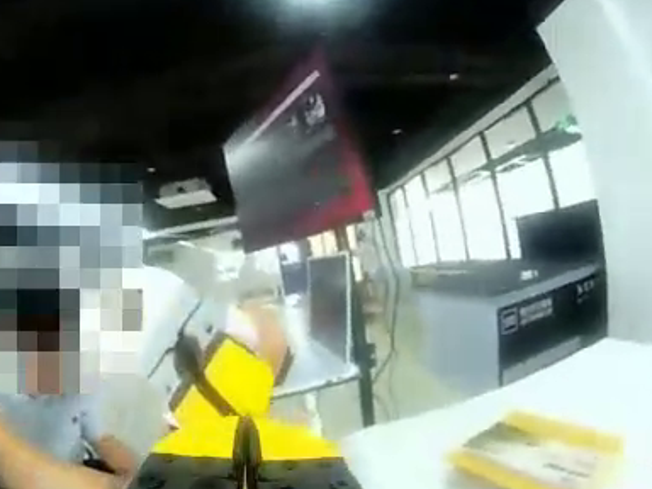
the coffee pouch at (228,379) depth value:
5 in
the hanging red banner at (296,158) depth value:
29 in
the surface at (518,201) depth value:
145 in
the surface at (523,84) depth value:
122 in
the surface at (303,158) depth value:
28 in
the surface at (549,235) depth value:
122 in
